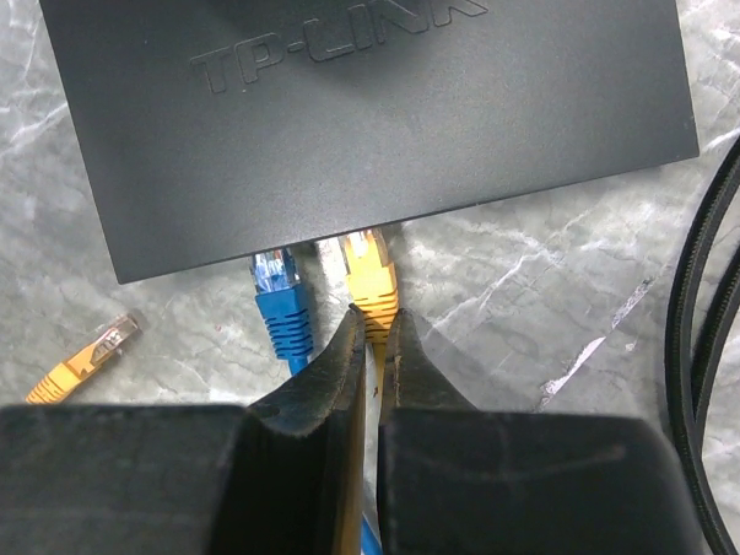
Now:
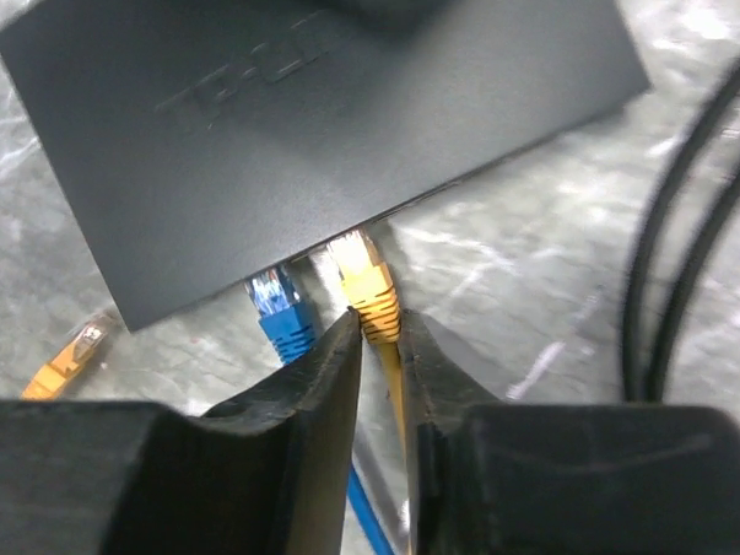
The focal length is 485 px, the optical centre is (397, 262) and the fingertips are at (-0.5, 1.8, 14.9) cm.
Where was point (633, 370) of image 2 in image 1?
[682, 366]
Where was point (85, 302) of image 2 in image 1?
[102, 286]
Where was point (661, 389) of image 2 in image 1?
[703, 387]
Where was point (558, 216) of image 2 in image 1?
[607, 209]
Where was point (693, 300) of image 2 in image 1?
out of view
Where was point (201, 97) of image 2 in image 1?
[240, 59]
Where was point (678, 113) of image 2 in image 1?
[735, 107]
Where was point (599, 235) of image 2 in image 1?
[650, 229]
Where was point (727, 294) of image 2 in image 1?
out of view
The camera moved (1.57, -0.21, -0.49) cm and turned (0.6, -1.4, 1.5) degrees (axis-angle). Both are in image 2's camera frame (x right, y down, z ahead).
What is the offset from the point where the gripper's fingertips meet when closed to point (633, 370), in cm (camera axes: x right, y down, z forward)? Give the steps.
In image 1: (682, 366)
Lens distortion: small
Corrected for the turn = (682, 366) rotated by (-0.6, 1.4, -1.5) degrees = (702, 365)
Parallax in x = 702 - 633 = 69 px
Pixels from centre = 702 - 397 = 305 px
Depth = (focal length * move right - pixels from centre * move ahead) / parallax = (485 * 1.57 - 305 * (-0.49)) / 69 = (761.45 - (-149.45)) / 69 = 910.9 / 69 = 13.2 cm
Right of the camera = (x - centre x) * depth / focal length = (633 - 397) * 13.2 / 485 = 6.4 cm
Down from the camera = (y - centre y) * depth / focal length = (370 - 262) * 13.2 / 485 = 2.9 cm
Offset = (right, down, depth) - fingertips = (6.4, 2.9, 13.2) - (-0.5, 1.8, 14.9) = (6.9, 1.1, -1.7) cm
Would closing now pinch that exact spot? no
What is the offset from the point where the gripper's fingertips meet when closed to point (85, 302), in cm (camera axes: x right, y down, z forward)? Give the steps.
In image 1: (102, 286)
Lens distortion: small
Corrected for the turn = (102, 286) rotated by (-0.6, 1.4, -1.5) degrees = (119, 298)
Parallax in x = 119 - 85 = 34 px
Pixels from centre = 119 - 397 = -278 px
Depth = (focal length * move right - pixels from centre * move ahead) / parallax = (485 * 1.57 - (-278) * (-0.49)) / 34 = (761.45 - 136.22) / 34 = 625.23 / 34 = 18.4 cm
Right of the camera ~ -12.0 cm
Down from the camera ~ 1.5 cm
Offset = (right, down, depth) - fingertips = (-12.0, 1.5, 18.4) - (-0.5, 1.8, 14.9) = (-11.5, -0.3, 3.5) cm
Would closing now pinch that exact spot? no
